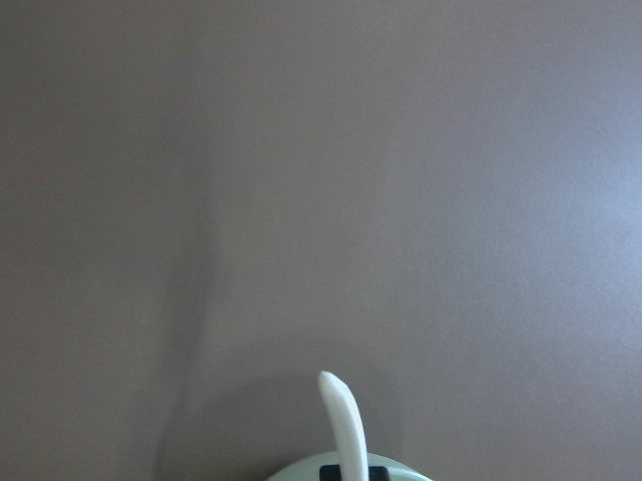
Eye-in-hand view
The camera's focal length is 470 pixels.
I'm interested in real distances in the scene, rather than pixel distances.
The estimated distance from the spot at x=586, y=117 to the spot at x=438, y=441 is 0.232 meters.
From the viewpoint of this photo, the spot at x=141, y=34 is 0.211 meters away.
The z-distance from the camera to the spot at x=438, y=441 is 0.289 meters.
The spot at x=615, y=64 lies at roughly 0.316 meters from the camera.
